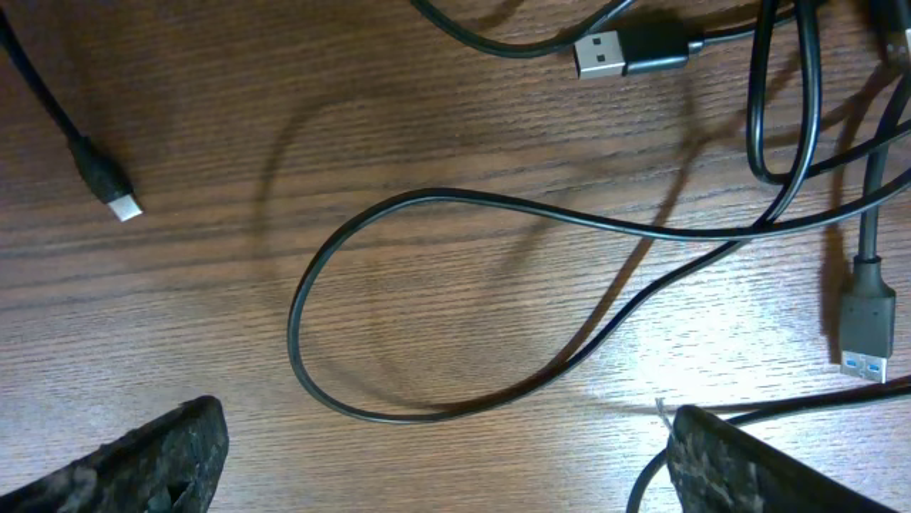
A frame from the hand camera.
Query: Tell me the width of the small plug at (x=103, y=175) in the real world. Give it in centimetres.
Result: ~1.2 cm
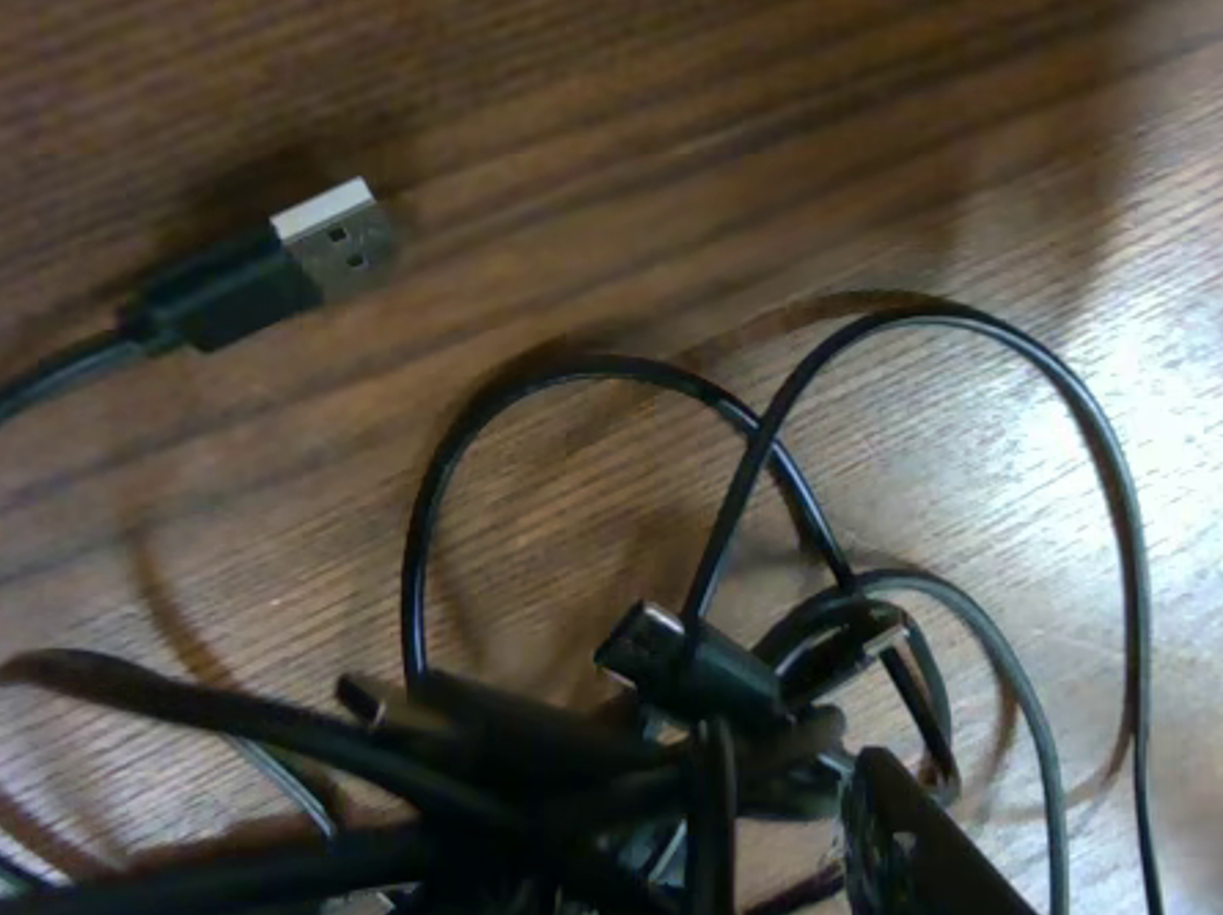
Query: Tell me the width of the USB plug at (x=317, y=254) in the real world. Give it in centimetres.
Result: ~1.2 cm
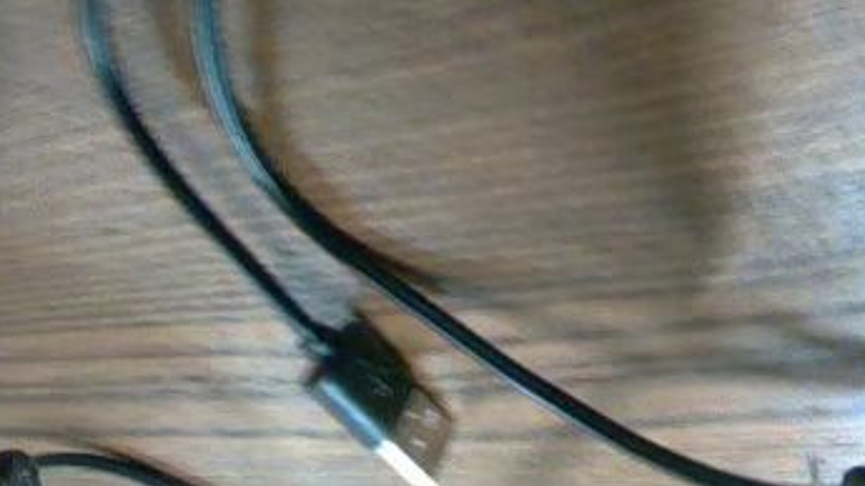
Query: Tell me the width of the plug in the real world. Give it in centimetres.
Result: ~1.4 cm
